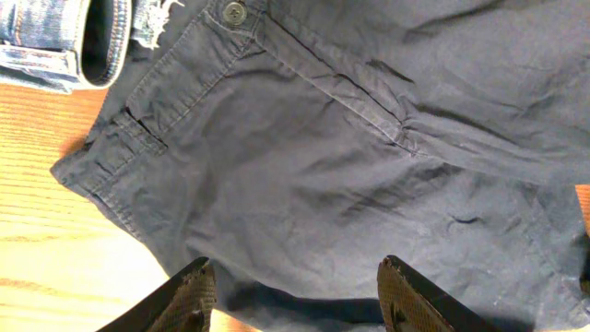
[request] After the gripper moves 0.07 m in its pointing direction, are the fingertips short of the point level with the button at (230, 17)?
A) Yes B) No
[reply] A)
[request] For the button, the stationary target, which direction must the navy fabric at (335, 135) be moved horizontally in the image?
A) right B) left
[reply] B)
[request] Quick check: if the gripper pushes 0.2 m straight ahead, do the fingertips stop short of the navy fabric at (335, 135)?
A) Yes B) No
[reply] B)
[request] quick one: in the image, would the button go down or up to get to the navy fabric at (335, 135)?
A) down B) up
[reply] A)
